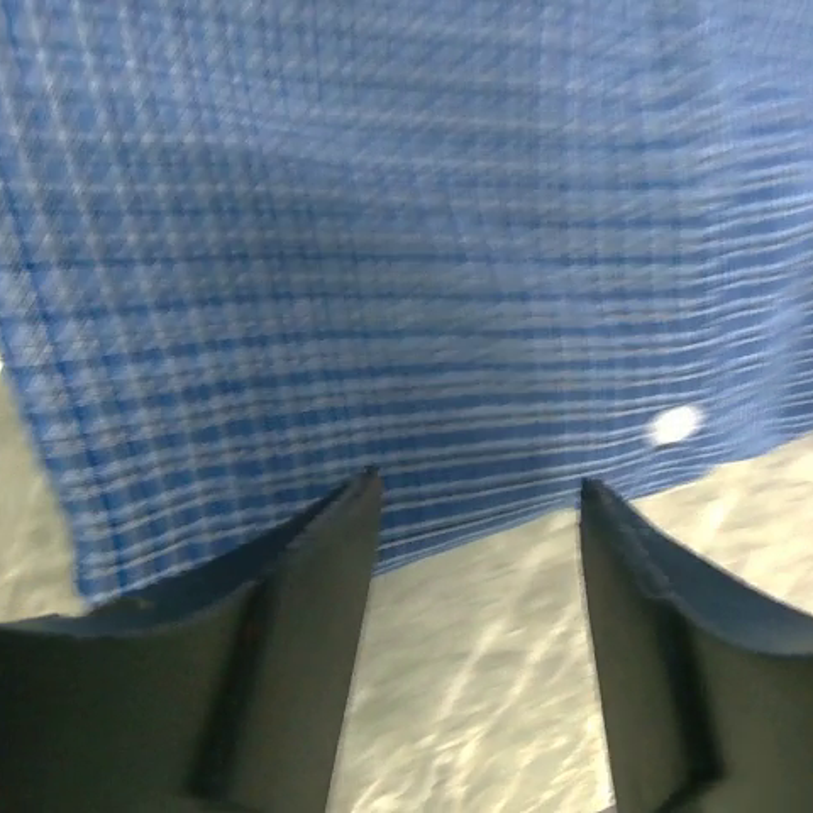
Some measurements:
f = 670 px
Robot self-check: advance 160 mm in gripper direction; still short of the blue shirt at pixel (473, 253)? no
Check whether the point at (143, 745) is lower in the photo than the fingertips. yes
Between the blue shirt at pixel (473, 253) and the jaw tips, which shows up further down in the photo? the jaw tips
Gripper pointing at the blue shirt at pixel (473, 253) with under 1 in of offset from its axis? yes
